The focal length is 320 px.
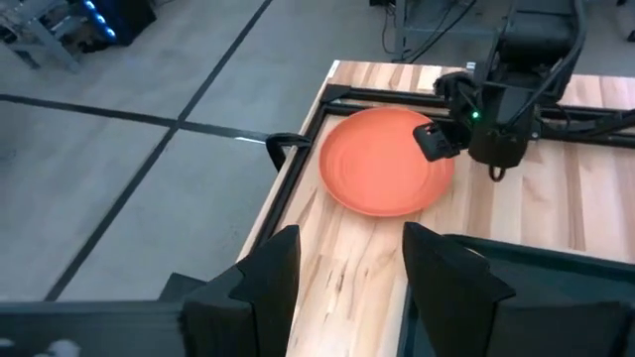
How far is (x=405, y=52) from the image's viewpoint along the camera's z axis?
2.181 m

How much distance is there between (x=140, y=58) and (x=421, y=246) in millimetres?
3717

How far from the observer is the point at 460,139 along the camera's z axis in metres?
0.445

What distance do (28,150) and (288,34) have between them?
232.8cm

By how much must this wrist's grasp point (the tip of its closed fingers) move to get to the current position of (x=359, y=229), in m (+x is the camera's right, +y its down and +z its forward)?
(0.060, 0.066, 0.466)

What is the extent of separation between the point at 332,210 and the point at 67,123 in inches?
119.42

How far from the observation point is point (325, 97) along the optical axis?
767mm

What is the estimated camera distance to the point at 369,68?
32.42 inches

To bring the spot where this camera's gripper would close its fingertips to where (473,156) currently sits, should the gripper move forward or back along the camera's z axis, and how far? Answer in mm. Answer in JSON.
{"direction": "forward", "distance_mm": 285}

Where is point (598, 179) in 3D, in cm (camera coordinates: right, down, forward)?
(47.5, -0.3, 54.1)

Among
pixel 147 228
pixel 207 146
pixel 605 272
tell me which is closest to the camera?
pixel 605 272

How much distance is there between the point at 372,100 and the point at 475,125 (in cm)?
38.4

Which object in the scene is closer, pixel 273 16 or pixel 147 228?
pixel 147 228

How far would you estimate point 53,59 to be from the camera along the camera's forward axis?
344.0 centimetres

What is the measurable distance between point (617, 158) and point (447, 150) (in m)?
0.363

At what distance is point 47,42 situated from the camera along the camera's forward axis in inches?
117.79

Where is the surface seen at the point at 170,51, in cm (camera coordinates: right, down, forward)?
(-144.8, -126.3, 307.4)

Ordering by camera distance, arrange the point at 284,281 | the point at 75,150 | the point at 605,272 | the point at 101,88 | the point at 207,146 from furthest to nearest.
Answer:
the point at 101,88
the point at 75,150
the point at 207,146
the point at 605,272
the point at 284,281

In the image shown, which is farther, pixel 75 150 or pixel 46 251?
pixel 75 150

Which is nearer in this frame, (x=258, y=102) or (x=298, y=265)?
(x=298, y=265)

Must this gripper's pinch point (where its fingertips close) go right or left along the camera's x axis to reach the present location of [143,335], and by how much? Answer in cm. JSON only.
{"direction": "left", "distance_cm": 3.0}

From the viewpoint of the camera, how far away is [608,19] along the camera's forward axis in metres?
2.048

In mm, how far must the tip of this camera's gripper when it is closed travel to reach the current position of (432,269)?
33

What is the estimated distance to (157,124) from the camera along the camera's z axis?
2423mm

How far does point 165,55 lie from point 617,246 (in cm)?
347.6

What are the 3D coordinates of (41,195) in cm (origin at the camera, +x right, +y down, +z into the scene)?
(-194.8, 9.7, 221.6)

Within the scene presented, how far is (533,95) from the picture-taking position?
1.077 feet
